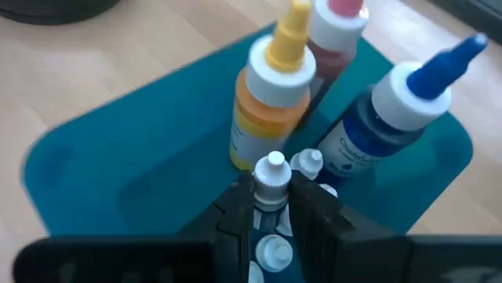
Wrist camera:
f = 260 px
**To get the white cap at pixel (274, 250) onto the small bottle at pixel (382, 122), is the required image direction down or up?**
up

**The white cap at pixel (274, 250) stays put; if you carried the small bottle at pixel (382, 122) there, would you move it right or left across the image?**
left

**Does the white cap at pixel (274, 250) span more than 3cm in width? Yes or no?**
no

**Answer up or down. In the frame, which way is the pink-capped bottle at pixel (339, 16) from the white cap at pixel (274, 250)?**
up

